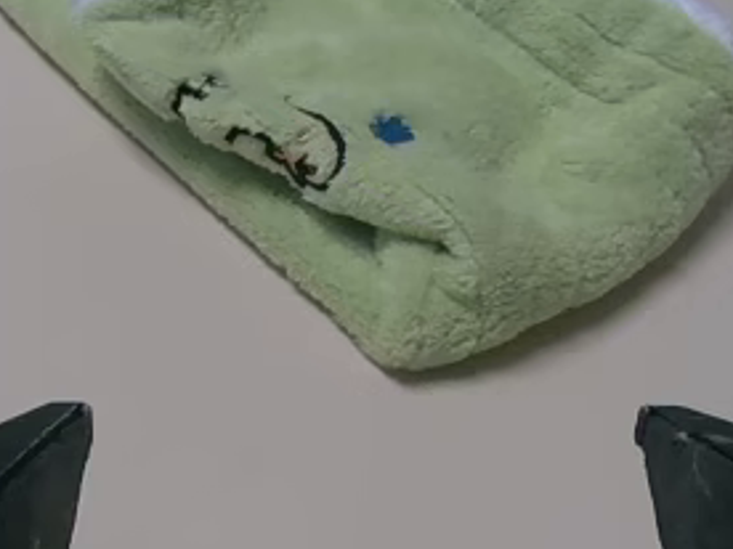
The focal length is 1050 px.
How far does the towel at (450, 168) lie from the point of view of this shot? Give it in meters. The towel at (450, 168) has a depth from the camera of 0.241 m.
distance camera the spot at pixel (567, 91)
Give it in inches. From the lens, the spot at pixel (567, 91) is about 10.8 in away.
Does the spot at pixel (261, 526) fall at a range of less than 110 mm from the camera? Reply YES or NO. NO
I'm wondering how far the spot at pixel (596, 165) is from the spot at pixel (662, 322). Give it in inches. The Euclidean distance from the spot at pixel (662, 322) to the spot at pixel (596, 165) measures 1.6 in.
